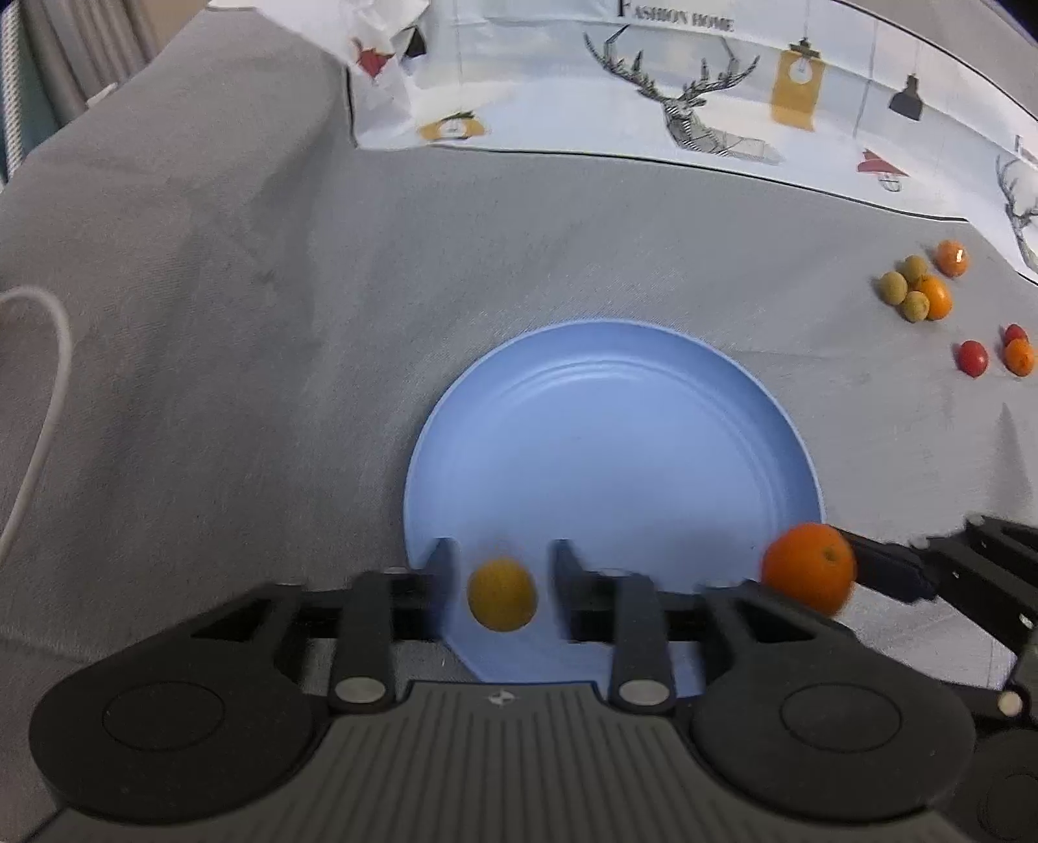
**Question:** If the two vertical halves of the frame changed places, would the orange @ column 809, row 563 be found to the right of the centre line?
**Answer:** no

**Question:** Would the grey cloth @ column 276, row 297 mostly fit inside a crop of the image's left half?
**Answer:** yes

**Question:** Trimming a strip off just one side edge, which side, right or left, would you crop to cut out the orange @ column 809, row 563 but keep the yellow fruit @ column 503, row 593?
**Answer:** right

